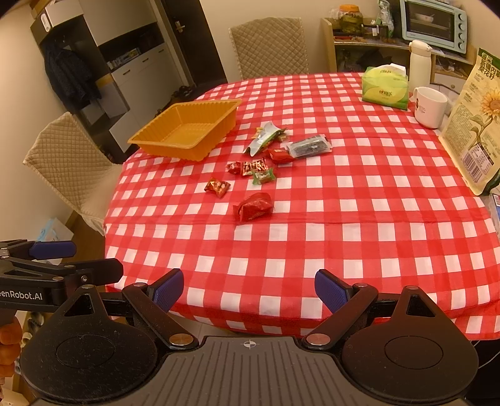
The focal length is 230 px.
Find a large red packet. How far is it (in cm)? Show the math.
Pixel: (259, 205)
Edges: (234, 212), (271, 200)
Span in pixels = sqrt((271 - 234)^2 + (212 - 200)^2) = 39 px
Actual span ≈ 6.4 cm
Depth = focal length * actual span / span in pixels = 230 * 6.4 / 39 = 37.7 cm
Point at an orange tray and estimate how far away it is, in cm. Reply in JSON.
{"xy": [188, 130], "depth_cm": 63.5}
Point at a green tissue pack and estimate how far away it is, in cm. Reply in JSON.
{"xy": [384, 83], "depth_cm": 45.6}
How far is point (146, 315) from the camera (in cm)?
6.8
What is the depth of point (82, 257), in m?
1.520
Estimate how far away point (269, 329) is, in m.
0.310
